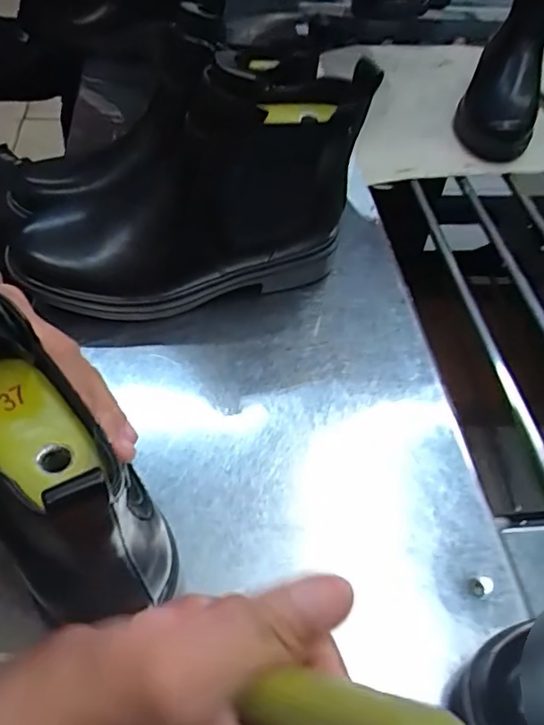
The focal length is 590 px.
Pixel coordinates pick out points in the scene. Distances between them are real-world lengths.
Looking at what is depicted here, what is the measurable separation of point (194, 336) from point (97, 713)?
0.955ft

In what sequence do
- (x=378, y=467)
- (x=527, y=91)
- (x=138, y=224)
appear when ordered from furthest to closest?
(x=527, y=91) > (x=138, y=224) > (x=378, y=467)

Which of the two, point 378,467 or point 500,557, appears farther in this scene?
point 378,467

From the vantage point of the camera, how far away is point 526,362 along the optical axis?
1270 millimetres

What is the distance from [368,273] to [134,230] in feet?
0.650

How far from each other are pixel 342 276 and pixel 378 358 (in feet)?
0.308

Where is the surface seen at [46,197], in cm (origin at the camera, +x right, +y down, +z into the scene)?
(-18.0, -13.3, 46.5)

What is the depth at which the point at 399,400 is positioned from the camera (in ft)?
1.362

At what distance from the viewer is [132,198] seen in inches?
17.26

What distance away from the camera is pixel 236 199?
1.435ft

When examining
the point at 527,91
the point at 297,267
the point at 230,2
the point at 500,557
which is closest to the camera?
the point at 500,557

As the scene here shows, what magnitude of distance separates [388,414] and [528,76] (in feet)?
1.732

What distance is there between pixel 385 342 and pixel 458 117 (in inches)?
17.56

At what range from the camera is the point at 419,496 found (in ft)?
1.204

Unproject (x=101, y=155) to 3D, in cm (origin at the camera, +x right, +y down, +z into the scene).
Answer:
(-13.8, -16.7, 46.9)

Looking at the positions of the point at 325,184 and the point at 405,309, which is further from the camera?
the point at 405,309

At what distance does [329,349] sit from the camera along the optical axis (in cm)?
44.4

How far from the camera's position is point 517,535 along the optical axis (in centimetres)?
36.0

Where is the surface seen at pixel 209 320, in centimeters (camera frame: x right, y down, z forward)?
(-4.8, -3.3, 45.6)

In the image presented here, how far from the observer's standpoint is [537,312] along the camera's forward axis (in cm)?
55.0

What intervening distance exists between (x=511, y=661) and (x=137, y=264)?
335 mm

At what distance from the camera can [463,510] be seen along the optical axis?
364 millimetres

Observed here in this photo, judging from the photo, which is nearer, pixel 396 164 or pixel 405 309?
pixel 405 309
